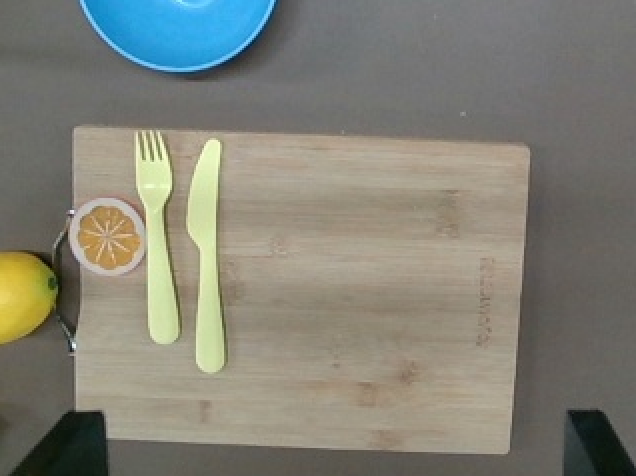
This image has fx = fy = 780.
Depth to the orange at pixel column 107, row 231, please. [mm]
I'd estimate 562 mm.

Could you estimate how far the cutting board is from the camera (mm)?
About 568 mm from the camera.

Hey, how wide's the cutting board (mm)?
Maybe 323 mm.

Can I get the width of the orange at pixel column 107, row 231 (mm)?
That'd be about 56 mm.

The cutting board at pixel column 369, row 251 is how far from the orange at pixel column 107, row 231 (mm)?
Around 191 mm.

